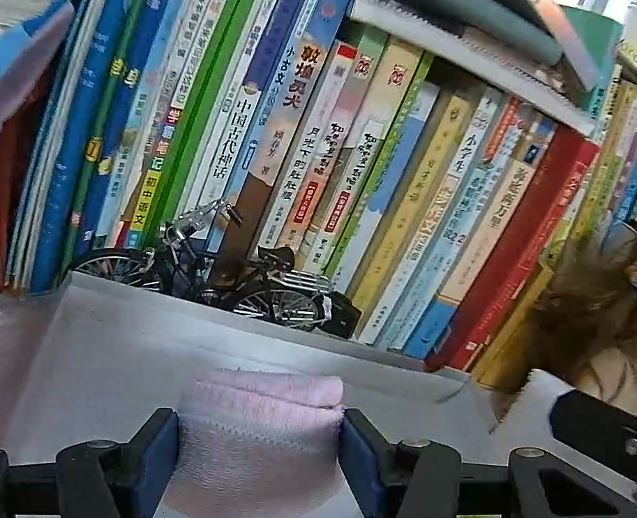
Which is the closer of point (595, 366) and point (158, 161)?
point (158, 161)

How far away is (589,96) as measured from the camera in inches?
14.02

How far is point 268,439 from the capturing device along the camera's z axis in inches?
5.00

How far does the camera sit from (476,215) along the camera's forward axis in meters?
0.39

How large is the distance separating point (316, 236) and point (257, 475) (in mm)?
253

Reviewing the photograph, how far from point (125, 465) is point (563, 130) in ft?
1.21

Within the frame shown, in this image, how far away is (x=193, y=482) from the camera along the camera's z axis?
0.13m

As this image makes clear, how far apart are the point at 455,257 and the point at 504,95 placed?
0.13m

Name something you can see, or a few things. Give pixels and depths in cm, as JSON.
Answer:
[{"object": "pale pink folded sock", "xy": [257, 440], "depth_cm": 12.7}]

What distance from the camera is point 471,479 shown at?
0.295 feet

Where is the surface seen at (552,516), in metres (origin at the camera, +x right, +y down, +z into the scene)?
(0.038, 0.039, 0.068)

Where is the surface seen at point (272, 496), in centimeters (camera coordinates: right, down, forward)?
(-1.1, 6.4, 13.1)

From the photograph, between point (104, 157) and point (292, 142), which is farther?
point (292, 142)

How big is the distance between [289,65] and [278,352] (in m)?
0.18

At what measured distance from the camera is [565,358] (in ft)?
1.21

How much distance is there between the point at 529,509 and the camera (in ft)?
0.24

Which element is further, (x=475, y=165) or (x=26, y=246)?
(x=475, y=165)

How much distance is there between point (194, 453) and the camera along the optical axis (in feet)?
0.42
